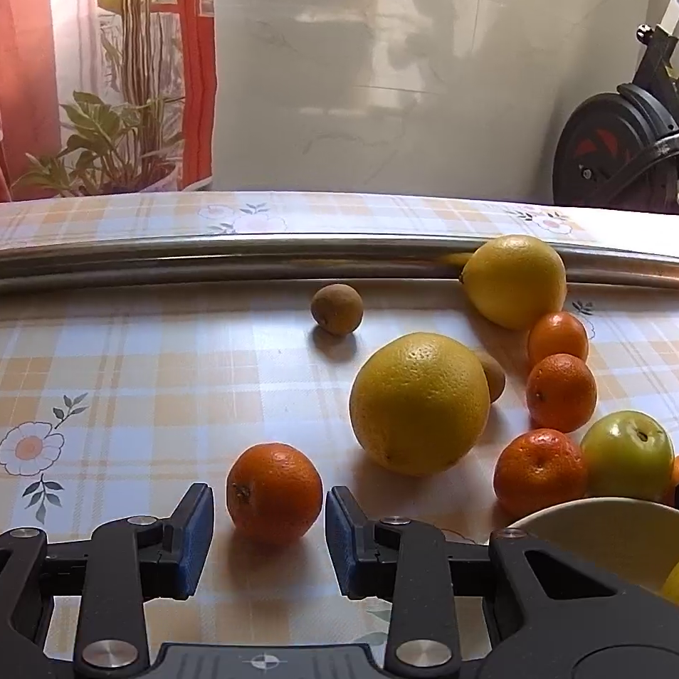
- camera-to-green apple at pixel (630,456) distance (inches): 7.0
- width of the large yellow citrus at pixel (420,395) in scene (inches): 2.3
- the exercise bike depth value (inches): 38.4
